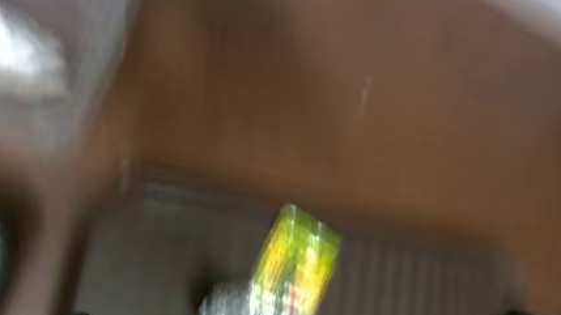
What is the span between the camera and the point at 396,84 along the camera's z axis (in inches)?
15.90

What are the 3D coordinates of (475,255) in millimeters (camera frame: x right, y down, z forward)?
(190, 95, 402)

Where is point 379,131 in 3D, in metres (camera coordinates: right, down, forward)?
(0.091, -0.024, 0.388)

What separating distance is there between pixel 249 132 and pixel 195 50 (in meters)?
0.076

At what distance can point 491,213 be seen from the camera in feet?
1.383

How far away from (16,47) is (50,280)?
155mm

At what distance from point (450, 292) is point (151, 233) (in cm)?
27.4

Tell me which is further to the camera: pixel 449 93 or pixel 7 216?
pixel 449 93

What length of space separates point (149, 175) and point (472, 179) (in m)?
0.308

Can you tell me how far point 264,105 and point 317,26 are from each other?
91 millimetres

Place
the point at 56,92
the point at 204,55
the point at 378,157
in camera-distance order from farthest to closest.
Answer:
the point at 378,157 > the point at 204,55 > the point at 56,92

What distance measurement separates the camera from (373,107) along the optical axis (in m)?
0.389

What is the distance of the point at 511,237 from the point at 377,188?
17.0 cm

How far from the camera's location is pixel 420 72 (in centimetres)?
41.7

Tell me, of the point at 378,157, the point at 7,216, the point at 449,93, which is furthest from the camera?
the point at 449,93

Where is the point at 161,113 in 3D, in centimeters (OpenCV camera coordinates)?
(-8.8, -3.2, 31.8)

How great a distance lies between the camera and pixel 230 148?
1.093ft

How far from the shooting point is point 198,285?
303 mm

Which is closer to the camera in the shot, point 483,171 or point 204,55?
point 204,55

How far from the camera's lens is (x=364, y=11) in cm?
40.3

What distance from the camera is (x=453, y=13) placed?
1.462 ft

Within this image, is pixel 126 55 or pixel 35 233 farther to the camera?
pixel 126 55

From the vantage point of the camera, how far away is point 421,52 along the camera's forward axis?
42.1cm
